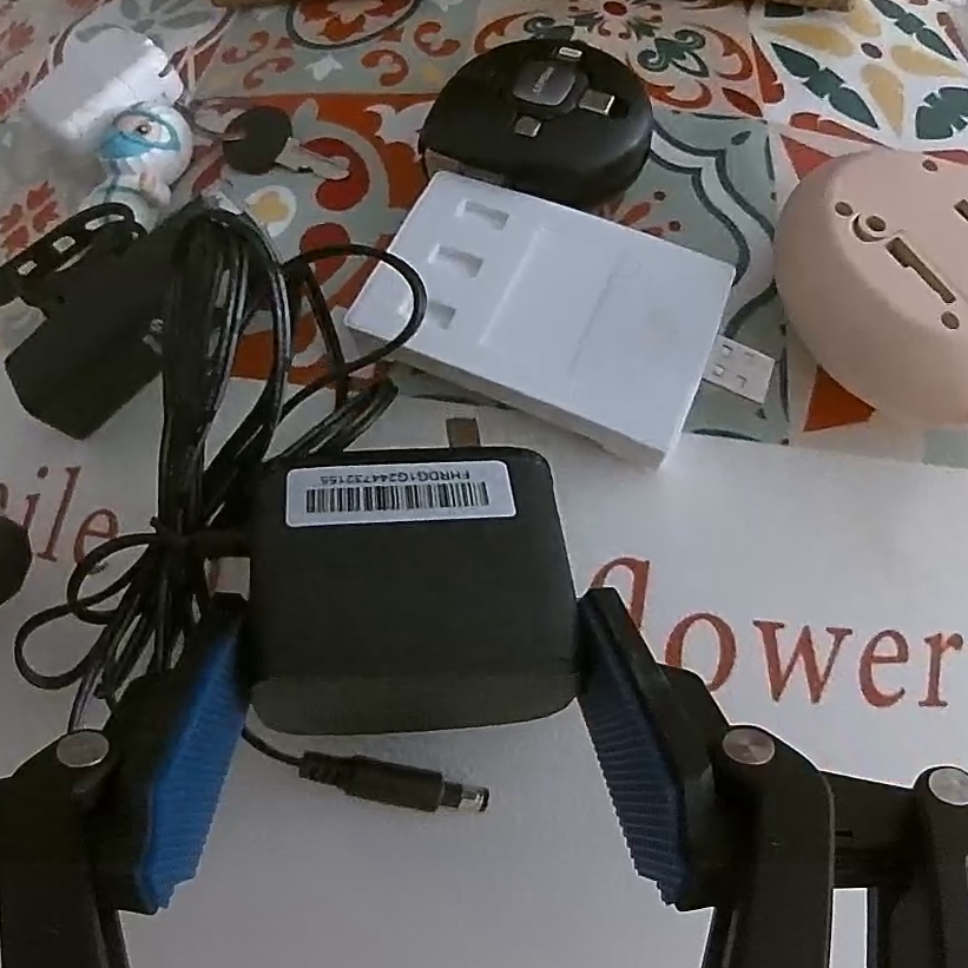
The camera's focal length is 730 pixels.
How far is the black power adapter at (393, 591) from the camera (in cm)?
11.5
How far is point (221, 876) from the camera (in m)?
0.130
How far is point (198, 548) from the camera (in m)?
0.125
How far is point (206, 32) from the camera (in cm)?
24.0
